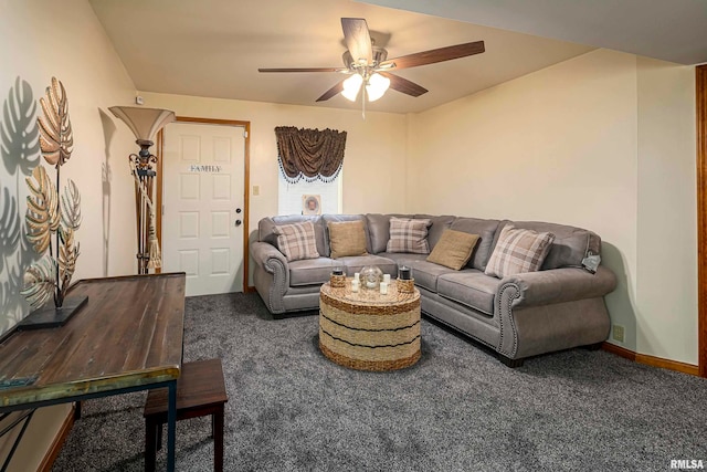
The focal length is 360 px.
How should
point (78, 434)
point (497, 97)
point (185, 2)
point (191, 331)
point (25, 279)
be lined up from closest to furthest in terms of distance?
point (25, 279) < point (78, 434) < point (185, 2) < point (191, 331) < point (497, 97)

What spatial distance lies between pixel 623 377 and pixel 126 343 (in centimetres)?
283

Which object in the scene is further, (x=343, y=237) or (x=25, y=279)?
(x=343, y=237)

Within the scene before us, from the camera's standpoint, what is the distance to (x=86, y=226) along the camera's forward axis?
213 centimetres

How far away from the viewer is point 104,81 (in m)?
2.51

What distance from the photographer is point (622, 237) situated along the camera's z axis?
269 cm

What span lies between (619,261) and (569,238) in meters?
0.38

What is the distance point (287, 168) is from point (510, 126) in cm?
260

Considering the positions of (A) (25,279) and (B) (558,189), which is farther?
(B) (558,189)

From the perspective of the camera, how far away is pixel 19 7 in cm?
133

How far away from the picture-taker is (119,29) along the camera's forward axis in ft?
8.29

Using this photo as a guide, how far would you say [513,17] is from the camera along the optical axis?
1812 millimetres

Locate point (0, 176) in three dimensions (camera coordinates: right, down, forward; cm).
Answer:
(-120, -20, 122)

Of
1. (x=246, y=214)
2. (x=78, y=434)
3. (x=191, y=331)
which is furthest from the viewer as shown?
(x=246, y=214)

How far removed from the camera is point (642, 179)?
2.56 metres

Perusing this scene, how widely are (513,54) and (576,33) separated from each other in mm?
1015

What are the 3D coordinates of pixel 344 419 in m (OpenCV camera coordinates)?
(-0.05, 0.96, 1.87)

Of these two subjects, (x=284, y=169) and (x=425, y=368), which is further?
(x=284, y=169)

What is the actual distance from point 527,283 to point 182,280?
2.16 metres

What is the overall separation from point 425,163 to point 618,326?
2.95 metres

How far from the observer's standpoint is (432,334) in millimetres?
3092

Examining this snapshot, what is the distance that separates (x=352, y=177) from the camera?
4.90 meters

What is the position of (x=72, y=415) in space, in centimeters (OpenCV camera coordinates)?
(-143, 91, 182)
